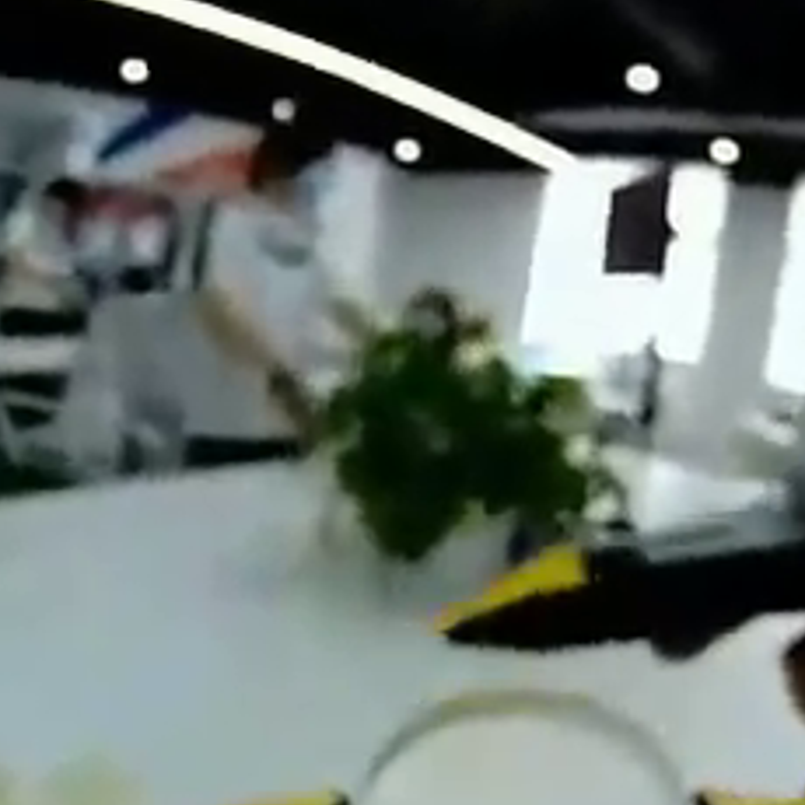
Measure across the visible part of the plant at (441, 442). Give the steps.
Real size: about 27.7 cm
Endpoints: (349, 495), (552, 379)
Size in the image = sqrt((552 - 349)^2 + (495 - 379)^2) = 234 px
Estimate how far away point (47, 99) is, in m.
3.95
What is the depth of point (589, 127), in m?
5.19
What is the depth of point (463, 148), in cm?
618.1
